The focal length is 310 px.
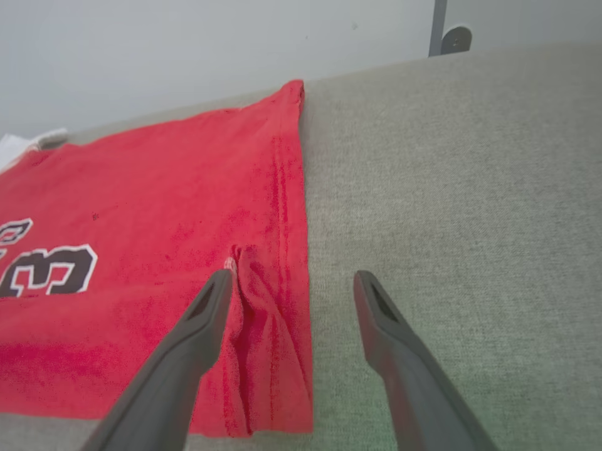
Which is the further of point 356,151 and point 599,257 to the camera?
point 356,151

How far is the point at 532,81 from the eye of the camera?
236 millimetres

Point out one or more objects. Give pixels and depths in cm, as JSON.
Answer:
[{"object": "pale wall", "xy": [139, 49], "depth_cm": 43.3}, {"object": "metal post", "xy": [439, 25], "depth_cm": 42.0}]

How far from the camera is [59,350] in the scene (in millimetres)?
162

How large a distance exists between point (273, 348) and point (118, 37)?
0.49 meters

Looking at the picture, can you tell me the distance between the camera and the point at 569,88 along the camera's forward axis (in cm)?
22.5

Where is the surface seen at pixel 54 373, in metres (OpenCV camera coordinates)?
(-0.137, 0.083, 0.163)

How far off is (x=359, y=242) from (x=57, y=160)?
0.31 metres

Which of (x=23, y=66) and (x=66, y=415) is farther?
(x=23, y=66)

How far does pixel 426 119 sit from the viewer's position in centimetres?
22.8

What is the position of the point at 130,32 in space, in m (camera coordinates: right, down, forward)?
(-0.238, -0.271, 0.412)

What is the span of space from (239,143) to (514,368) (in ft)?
0.73

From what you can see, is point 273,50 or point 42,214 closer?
point 42,214

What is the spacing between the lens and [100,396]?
15.2 cm

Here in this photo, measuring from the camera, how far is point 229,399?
13.7cm

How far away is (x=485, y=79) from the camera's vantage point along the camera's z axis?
0.25 metres

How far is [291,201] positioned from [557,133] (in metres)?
0.18

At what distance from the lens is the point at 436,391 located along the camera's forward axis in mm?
66
